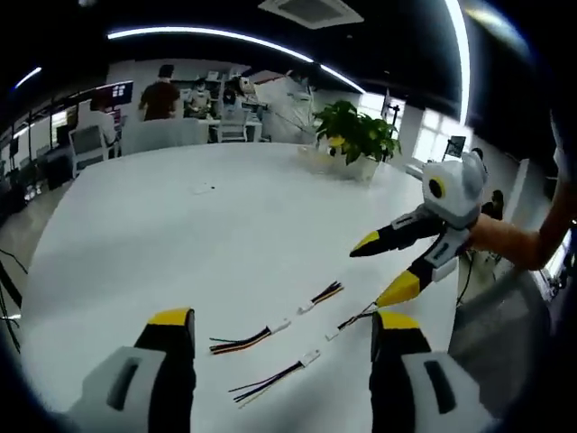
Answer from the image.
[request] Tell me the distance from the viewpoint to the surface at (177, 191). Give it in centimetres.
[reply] Approx. 40.5 centimetres
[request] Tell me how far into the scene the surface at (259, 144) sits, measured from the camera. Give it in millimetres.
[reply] Approx. 1069 millimetres
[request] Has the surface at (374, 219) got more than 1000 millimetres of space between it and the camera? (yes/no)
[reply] No
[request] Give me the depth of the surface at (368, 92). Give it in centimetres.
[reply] Approx. 427.0 centimetres
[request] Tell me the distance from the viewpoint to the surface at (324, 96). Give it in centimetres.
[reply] Approx. 525.5 centimetres
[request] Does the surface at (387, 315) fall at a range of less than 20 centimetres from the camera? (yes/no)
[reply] Yes
